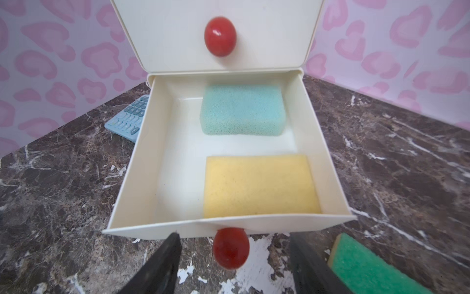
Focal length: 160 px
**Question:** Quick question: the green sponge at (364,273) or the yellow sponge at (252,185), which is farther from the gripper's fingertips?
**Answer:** The green sponge.

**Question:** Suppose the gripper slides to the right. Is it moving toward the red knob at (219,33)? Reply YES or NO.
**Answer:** NO.

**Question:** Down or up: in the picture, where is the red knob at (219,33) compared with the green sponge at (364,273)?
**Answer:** Up.

